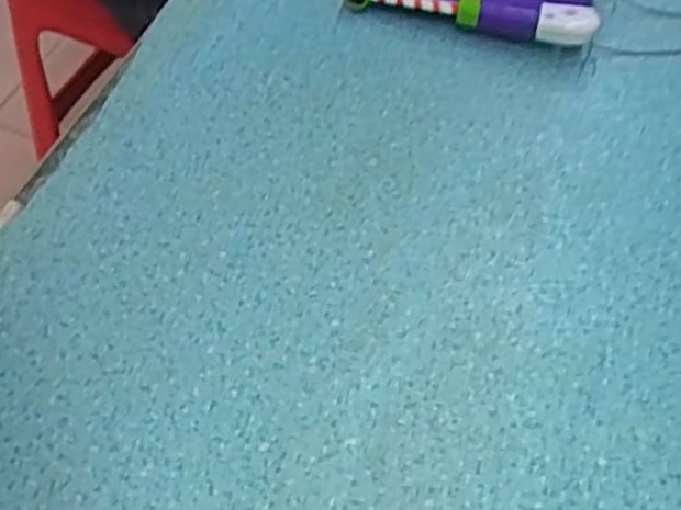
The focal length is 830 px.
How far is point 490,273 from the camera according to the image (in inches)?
13.22

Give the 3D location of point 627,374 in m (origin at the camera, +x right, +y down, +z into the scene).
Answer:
(0.106, 0.044, 0.313)

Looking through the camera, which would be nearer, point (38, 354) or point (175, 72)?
point (38, 354)

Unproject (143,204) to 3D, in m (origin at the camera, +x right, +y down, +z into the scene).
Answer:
(-0.083, -0.021, 0.347)

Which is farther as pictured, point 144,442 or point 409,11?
point 409,11

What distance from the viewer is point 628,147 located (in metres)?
0.39

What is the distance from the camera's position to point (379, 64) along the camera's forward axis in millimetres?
410

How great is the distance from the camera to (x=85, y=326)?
311 mm

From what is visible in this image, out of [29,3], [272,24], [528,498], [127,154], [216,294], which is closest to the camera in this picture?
[528,498]

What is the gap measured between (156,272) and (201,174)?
0.05 meters

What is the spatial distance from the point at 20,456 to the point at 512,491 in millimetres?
167

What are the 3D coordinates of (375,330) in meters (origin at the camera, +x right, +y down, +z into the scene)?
(0.013, 0.029, 0.316)

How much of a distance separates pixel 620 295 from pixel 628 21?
0.599ft

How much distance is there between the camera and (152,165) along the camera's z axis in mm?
358

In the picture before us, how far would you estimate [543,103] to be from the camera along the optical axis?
1.312ft

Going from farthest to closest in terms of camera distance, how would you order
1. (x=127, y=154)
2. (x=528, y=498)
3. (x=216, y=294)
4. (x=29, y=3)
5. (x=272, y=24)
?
(x=29, y=3)
(x=272, y=24)
(x=127, y=154)
(x=216, y=294)
(x=528, y=498)

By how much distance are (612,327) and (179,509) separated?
0.17 metres

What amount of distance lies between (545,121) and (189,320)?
193 mm

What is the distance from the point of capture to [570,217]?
0.36 m

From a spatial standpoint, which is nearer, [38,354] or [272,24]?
[38,354]

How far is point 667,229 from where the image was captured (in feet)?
1.17

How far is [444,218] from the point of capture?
351 millimetres

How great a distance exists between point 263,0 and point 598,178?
0.635 ft
